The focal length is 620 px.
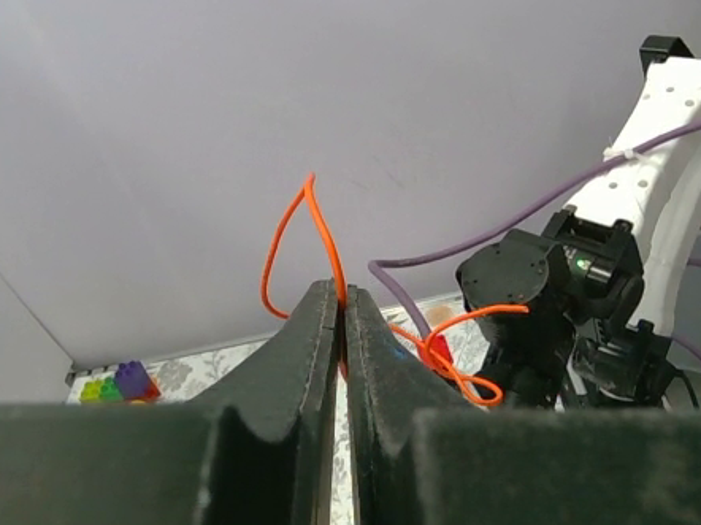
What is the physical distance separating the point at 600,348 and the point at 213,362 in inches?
21.99

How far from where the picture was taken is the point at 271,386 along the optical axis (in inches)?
3.44

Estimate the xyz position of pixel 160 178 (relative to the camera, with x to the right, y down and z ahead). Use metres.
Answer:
(-0.248, -0.110, 0.806)

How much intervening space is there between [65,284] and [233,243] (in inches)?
10.58

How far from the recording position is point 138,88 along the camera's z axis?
0.726m

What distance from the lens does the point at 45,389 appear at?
94.9cm

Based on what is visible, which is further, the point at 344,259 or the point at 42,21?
the point at 344,259

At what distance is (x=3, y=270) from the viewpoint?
900mm

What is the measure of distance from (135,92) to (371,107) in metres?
0.284

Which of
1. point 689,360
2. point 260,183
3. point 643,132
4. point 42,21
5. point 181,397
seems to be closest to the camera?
point 643,132

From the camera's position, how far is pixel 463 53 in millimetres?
706

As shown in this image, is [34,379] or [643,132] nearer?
[643,132]

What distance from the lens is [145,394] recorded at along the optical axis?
0.884m

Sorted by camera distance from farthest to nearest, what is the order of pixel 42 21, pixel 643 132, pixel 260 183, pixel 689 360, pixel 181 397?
pixel 181 397 > pixel 260 183 > pixel 689 360 > pixel 42 21 > pixel 643 132

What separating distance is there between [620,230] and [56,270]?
0.769 meters

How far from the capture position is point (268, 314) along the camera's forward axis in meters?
0.962

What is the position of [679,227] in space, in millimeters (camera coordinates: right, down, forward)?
(302, -32, 567)

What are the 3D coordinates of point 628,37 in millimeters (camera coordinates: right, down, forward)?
(319, -258, 696)

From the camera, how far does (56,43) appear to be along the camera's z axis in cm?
68.7

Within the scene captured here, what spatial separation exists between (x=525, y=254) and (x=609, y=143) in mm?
453

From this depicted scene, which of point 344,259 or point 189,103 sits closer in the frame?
point 189,103

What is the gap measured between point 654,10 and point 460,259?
401 mm

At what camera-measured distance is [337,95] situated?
2.417 feet
